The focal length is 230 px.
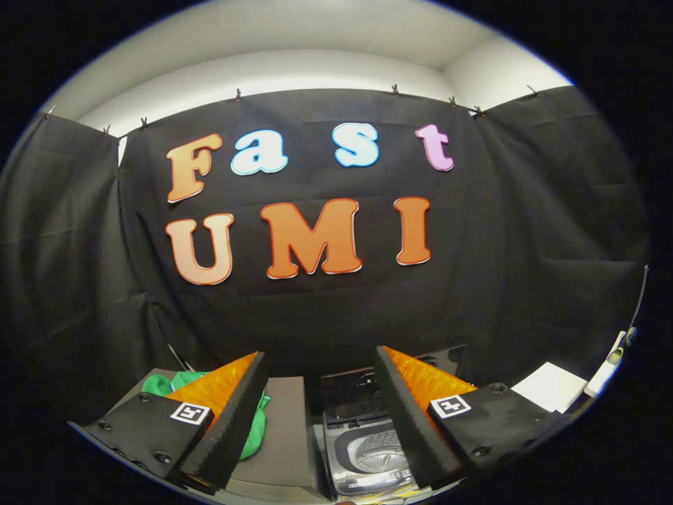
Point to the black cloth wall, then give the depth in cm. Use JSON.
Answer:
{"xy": [313, 308], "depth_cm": 94.6}

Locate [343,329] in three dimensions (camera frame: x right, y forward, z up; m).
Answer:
(0.034, 0.966, -0.388)

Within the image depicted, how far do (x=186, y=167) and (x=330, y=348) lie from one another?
1.201 meters

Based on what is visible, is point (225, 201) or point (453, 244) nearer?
point (225, 201)

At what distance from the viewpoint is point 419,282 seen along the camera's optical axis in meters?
0.999

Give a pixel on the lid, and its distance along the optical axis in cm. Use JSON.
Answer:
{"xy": [355, 389], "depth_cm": 46.2}

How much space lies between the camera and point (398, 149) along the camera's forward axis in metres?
0.995

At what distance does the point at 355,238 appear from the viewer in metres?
0.956

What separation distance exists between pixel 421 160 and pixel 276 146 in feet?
2.295

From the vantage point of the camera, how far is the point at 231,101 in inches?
34.76

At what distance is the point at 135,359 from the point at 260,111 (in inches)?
60.78

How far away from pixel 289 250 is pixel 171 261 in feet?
1.908

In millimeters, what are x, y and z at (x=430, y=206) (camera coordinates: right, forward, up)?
(447, 1003, 250)

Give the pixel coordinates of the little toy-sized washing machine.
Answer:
(365,449)

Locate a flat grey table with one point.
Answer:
[284,435]

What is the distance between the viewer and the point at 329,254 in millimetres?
940

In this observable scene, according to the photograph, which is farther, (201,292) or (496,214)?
(496,214)

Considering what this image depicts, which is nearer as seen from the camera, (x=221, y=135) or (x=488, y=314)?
(x=221, y=135)

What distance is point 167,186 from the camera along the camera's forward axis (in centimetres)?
84.2

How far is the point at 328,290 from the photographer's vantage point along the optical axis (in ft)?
3.113

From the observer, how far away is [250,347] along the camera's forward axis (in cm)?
94.2
